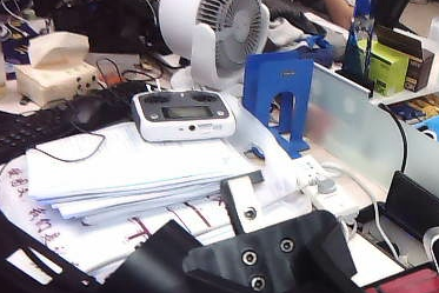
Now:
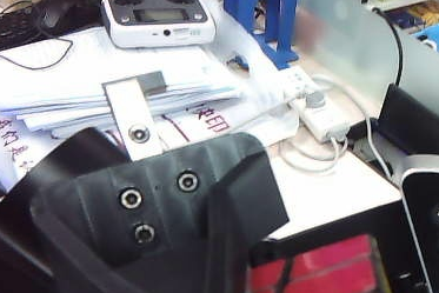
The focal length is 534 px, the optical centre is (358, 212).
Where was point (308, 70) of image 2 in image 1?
[319, 158]
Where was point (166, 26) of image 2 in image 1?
[191, 122]
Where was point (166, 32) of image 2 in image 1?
[191, 127]
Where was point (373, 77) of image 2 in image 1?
[379, 164]
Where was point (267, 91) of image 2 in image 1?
[282, 178]
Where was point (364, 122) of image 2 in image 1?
[371, 206]
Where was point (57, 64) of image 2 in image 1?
[90, 157]
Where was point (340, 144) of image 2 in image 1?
[350, 227]
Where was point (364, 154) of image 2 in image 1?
[372, 236]
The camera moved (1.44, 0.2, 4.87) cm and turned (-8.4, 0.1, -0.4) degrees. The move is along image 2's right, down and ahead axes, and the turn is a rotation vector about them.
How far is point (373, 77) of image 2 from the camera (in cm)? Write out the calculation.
Same point in image 1: (379, 164)
Lens distortion: small
Without the rotation = (379, 164) rotated by (8.4, -0.1, 0.4) degrees = (379, 84)
Parallax in y = 84 - 77 = 7 px, too small to triangulate
Depth by eye ≈ 103.0 cm
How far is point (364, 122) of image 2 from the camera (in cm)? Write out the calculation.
Same point in image 1: (371, 206)
Lens distortion: small
Without the rotation = (371, 206) rotated by (8.4, -0.1, 0.4) degrees = (371, 127)
Parallax in x = 371 - 364 = 7 px, too small to triangulate
Depth by eye ≈ 99.5 cm
